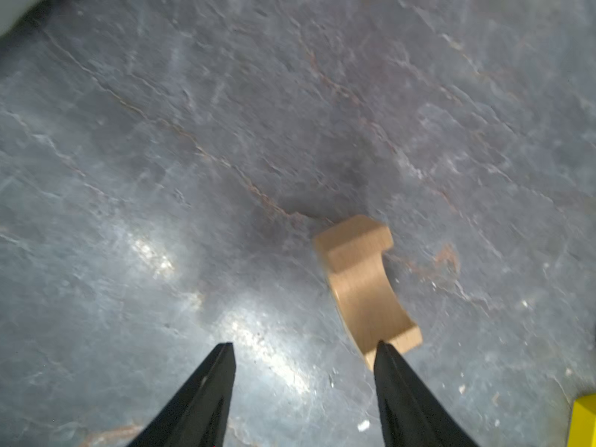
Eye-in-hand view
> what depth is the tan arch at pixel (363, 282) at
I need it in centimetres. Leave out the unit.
12.9
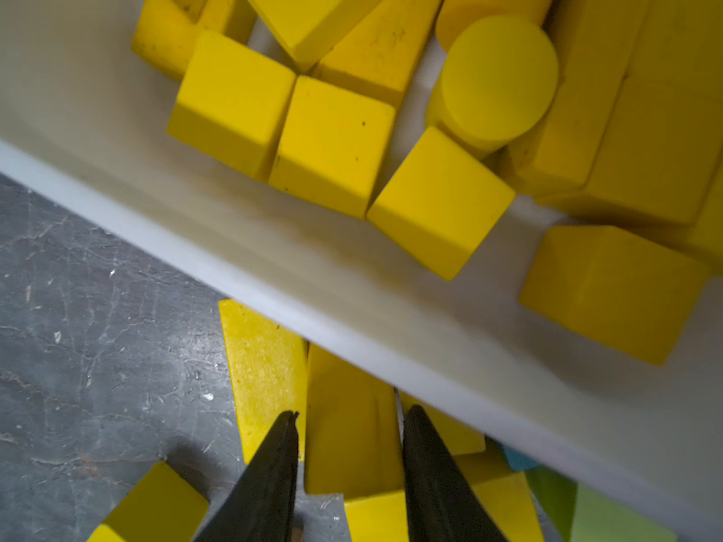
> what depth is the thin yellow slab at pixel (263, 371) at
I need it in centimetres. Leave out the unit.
10.7
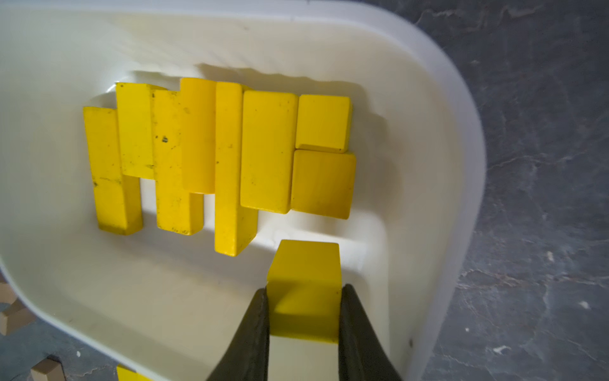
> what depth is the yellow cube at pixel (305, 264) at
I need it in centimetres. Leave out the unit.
9.5
